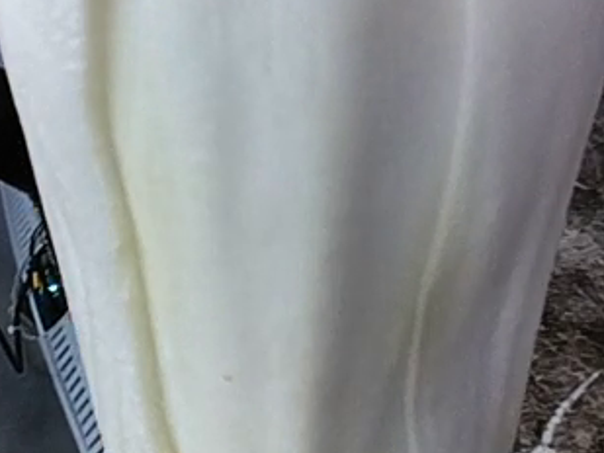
Please compute the straight-line distance between the spot at <477, 391> and the spot at <245, 24>.
Options: 16 centimeters | 10 centimeters | 4 centimeters | 6 centimeters
Answer: 4 centimeters
From where this photo was taken, how far away is the spot at <245, 24>?
Options: 5 centimeters | 7 centimeters | 10 centimeters | 3 centimeters
Answer: 5 centimeters
Seen from the camera, which is farther off, the spot at <477, 391> or the spot at <63, 362>?
Options: the spot at <63, 362> | the spot at <477, 391>
Answer: the spot at <63, 362>
